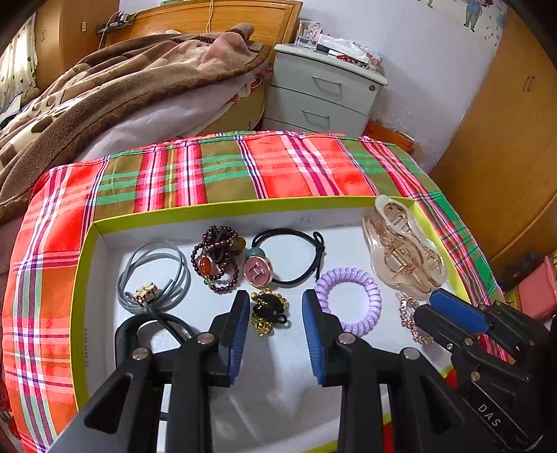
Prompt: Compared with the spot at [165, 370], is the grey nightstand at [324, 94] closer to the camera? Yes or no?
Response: No

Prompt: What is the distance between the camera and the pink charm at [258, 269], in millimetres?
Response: 134 mm

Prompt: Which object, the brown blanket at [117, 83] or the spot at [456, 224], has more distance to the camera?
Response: The brown blanket at [117, 83]

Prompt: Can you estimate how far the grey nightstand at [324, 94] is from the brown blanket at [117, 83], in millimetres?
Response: 639 mm

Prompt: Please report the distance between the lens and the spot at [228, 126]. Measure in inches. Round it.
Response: 24 in

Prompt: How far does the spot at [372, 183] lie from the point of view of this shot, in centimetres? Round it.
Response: 24 cm

